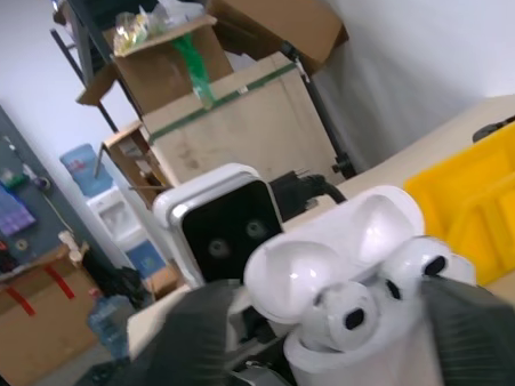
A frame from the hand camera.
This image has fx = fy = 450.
The range from the camera to the earbud at column 343, row 315 is 10.0cm.
From the image, the width of the earbud at column 343, row 315 is estimated at 1.8cm.
